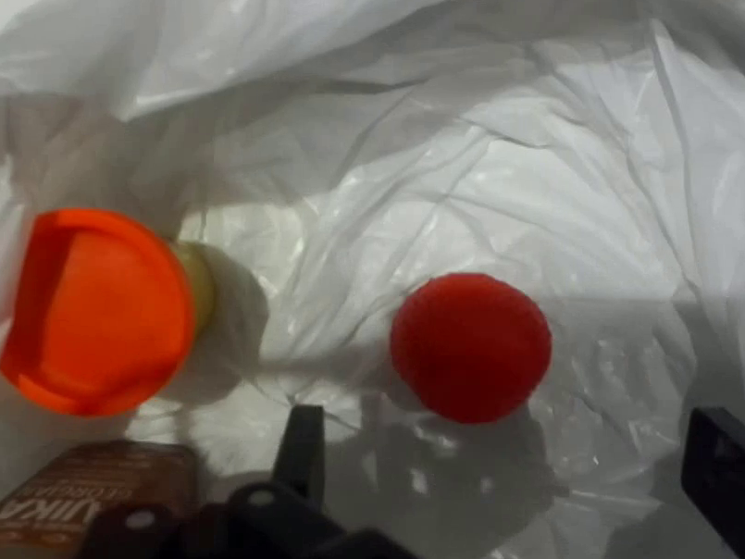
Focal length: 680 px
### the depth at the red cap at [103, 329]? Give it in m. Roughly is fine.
0.16

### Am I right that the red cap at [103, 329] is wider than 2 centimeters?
Yes

